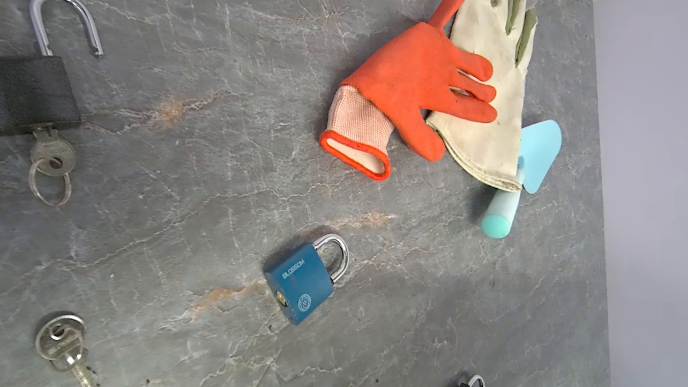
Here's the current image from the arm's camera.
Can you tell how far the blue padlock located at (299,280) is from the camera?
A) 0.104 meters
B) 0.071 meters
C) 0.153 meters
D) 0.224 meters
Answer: D) 0.224 meters
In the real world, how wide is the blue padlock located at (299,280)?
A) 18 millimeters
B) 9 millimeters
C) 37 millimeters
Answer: C) 37 millimeters
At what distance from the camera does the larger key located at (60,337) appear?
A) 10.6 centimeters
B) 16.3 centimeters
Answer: B) 16.3 centimeters
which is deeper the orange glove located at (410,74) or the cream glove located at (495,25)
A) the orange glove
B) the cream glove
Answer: B) the cream glove
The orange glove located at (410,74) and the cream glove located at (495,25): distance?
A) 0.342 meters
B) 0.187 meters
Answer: B) 0.187 meters
